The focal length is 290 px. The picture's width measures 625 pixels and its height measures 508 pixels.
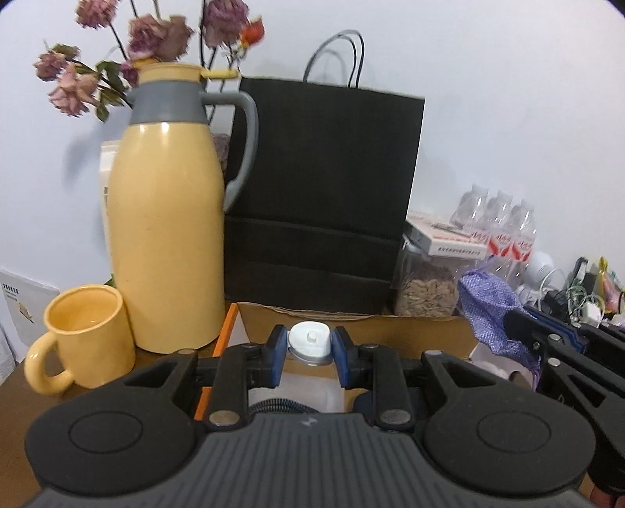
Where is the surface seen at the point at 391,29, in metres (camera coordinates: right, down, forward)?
(0.141, -0.398, 0.371)

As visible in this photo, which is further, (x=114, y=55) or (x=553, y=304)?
(x=553, y=304)

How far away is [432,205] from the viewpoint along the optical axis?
1.605ft

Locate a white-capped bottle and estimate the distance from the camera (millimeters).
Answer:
(309, 343), 136 millimeters

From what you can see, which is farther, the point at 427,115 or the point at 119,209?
the point at 427,115

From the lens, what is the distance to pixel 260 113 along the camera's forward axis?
34.9 centimetres

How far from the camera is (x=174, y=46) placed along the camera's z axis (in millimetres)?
237

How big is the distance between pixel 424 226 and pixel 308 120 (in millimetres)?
216

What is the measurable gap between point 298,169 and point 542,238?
1.820 ft

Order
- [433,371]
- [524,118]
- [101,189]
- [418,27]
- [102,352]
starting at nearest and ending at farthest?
[433,371], [102,352], [101,189], [418,27], [524,118]

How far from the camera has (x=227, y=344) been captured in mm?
240

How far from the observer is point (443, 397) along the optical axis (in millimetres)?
67

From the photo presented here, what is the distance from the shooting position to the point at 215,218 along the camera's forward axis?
290 mm

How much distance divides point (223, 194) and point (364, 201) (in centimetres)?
18.5

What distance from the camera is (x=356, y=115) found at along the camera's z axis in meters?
0.341

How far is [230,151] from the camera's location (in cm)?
36.5

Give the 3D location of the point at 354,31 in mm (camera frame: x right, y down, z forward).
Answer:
(76, -388, 377)

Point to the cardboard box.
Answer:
[352, 326]

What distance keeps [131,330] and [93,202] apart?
15.80 inches
